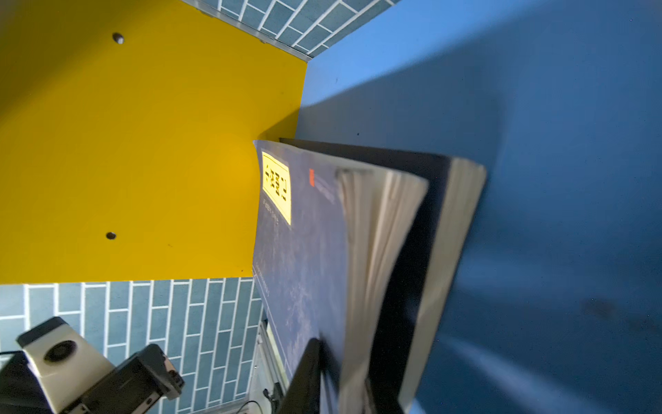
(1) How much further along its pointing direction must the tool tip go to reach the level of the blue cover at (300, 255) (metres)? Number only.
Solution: 0.035
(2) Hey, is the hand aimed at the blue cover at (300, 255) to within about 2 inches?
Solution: Yes.
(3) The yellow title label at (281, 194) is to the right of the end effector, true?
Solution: No.
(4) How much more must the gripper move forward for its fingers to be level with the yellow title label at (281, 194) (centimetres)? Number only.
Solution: 7.6
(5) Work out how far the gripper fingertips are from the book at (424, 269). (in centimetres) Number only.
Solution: 5.0
